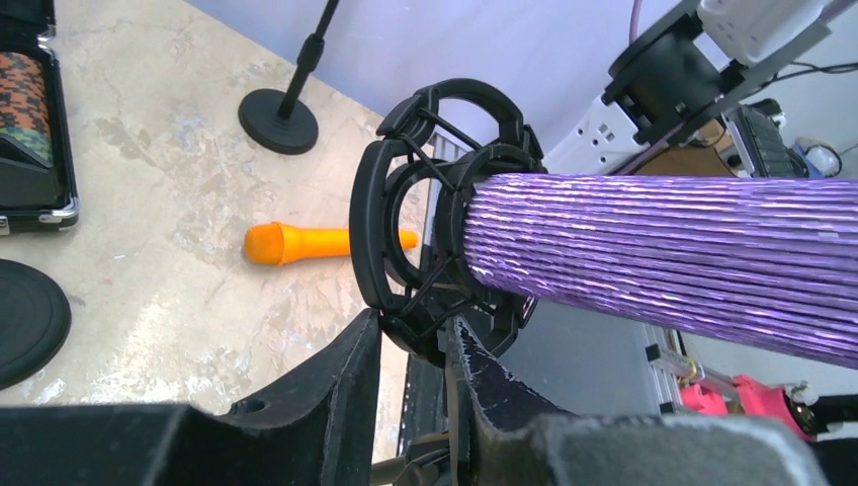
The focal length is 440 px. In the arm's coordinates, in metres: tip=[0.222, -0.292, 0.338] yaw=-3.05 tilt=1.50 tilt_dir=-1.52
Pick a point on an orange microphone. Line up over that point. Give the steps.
Orange microphone: pixel (281, 243)
Spot straight below the gripper: (412, 318)
Gap right in the image ≈ -0.011 m
Gap up in the image ≈ 0.215 m
Image right, in the arm's axes = (cos(yaw), sin(yaw)) = (cos(-3.05), sin(-3.05)) = (-0.996, -0.091)
Image up, in the arm's axes = (-sin(yaw), cos(yaw)) = (0.091, -0.996)
Move = gap right · image right + gap up · image up = -0.011 · (-0.996, -0.091) + 0.215 · (0.091, -0.996) = (0.031, -0.213) m
New position = tip + move = (0.222, -0.292) + (0.031, -0.213) = (0.253, -0.505) m
Length of the move = √(0.031² + (-0.213)²) = 0.215 m
Lined up already (within 0.02 m)? 0.215 ≥ 0.02, so no
